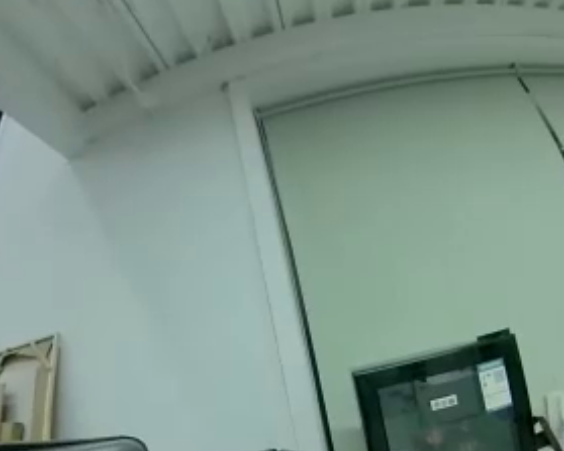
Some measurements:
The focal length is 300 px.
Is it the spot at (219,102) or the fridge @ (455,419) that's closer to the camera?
The fridge @ (455,419).
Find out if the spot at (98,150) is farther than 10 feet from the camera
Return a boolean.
False
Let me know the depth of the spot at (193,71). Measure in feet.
Approx. 6.2 feet.
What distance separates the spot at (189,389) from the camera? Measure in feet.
Approx. 3.9 feet.
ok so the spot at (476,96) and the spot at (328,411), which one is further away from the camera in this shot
The spot at (476,96).
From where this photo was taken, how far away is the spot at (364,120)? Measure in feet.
Approx. 6.0 feet.
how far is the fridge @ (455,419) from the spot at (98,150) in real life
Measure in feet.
Approx. 7.8 feet.
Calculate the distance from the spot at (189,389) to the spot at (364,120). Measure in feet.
Approx. 5.8 feet.
